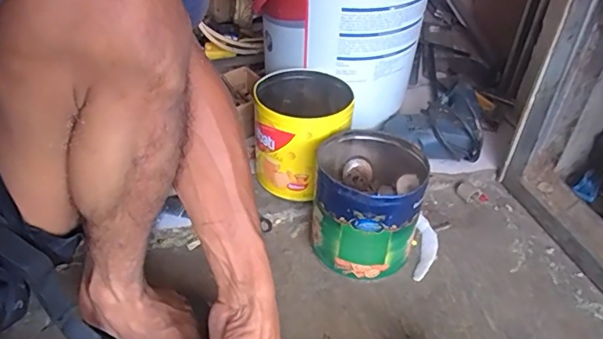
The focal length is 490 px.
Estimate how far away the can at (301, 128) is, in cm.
78.4
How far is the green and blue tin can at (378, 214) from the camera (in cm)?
69.9
